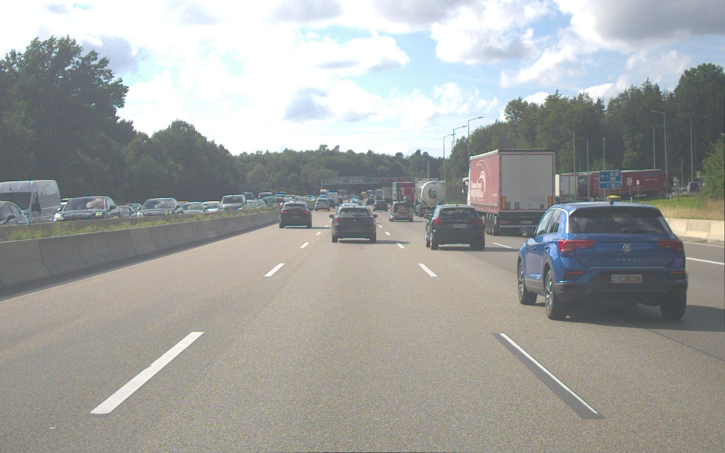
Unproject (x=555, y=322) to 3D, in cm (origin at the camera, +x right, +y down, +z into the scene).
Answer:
(255, 130, 1685)

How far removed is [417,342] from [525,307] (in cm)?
519

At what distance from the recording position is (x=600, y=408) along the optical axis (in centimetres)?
978

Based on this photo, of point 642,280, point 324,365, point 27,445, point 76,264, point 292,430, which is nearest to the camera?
point 27,445

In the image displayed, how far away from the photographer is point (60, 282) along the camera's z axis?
79.9 ft

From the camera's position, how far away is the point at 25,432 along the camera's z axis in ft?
28.5

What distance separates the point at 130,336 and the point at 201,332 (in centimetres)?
91

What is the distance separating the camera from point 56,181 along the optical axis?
52.8 meters

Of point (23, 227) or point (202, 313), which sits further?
point (23, 227)

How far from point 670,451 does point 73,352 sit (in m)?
7.20

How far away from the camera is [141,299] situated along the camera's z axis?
2035cm

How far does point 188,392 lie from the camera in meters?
10.5

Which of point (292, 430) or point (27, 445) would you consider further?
point (292, 430)

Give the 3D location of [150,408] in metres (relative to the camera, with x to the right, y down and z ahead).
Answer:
(-1.56, 1.38, 9.63)

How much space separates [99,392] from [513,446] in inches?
151

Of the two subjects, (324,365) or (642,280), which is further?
(642,280)

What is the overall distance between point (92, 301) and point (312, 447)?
1245cm

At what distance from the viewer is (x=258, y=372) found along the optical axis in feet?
38.8

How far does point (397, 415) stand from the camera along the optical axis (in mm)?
9363

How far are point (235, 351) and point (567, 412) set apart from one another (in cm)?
475

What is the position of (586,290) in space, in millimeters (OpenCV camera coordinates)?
(2667, 797, 15261)

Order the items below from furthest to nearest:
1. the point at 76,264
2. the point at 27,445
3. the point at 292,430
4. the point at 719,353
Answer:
the point at 76,264
the point at 719,353
the point at 292,430
the point at 27,445

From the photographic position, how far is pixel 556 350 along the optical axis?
13.6 m
